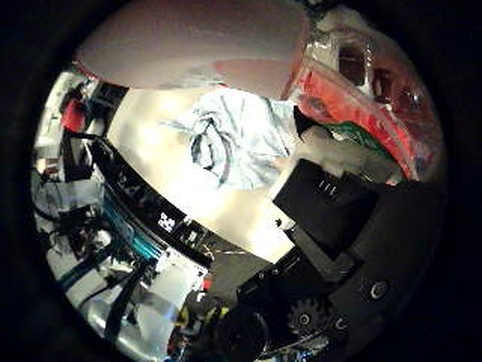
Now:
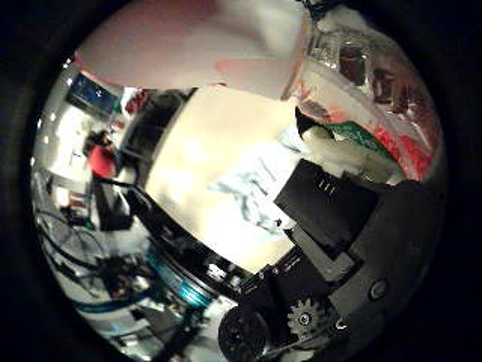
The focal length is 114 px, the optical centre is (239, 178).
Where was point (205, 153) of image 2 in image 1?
[170, 92]
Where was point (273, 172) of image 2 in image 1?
[234, 118]
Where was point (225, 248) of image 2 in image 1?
[175, 194]
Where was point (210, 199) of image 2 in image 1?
[165, 141]
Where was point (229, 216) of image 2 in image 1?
[182, 160]
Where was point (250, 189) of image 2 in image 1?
[205, 128]
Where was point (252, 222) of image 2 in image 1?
[204, 166]
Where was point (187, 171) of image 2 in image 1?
[148, 111]
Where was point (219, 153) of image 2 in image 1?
[183, 93]
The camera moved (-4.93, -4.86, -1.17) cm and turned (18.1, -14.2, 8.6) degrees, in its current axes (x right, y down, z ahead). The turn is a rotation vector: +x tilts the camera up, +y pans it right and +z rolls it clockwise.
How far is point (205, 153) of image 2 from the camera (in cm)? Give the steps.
In image 1: (170, 92)
Lens distortion: too large to triangulate
Depth ~ 40.9 cm
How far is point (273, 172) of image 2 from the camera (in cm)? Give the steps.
In image 1: (234, 118)
Lens distortion: too large to triangulate
Depth ~ 27.9 cm
